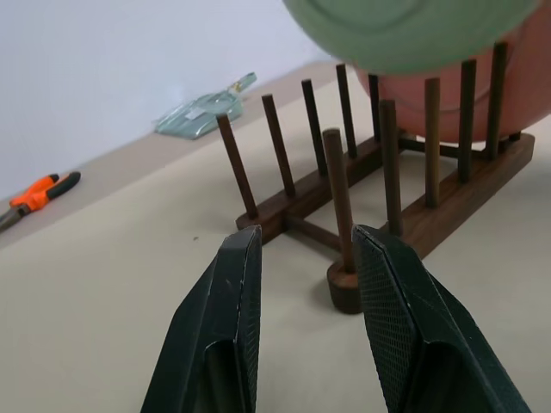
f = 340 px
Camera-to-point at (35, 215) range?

42.1 centimeters

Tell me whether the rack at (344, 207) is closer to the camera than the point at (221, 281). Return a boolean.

false

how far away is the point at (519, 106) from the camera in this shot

23.2 centimeters

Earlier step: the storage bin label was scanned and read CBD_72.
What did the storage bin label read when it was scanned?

The storage bin label read CBD_72.

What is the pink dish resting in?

The dark rack with upright pegs

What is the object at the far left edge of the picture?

It looks like a hand tool, perhaps pliers, with orange and black handles.

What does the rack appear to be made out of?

Dark brown wood

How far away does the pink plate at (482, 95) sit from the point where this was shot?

24.0 centimeters

